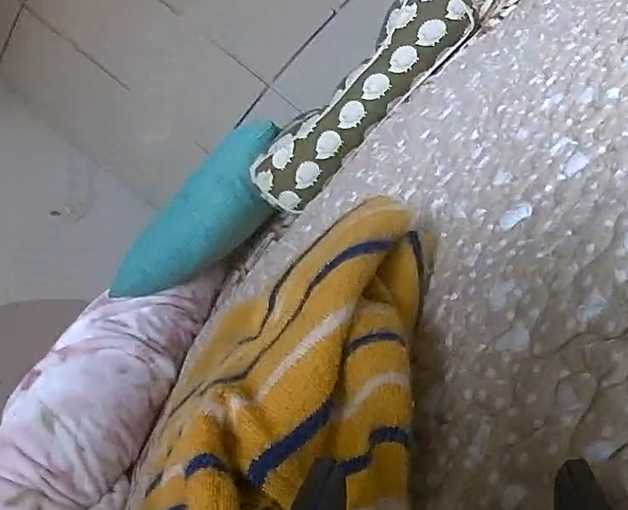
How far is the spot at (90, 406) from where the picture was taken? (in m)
around 0.758 m
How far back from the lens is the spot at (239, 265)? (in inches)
around 42.8 in
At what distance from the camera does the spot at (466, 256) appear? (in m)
around 0.248 m
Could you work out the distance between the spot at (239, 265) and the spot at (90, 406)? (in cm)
around 43.9 cm
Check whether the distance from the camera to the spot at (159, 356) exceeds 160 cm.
no
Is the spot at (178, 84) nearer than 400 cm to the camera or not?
yes
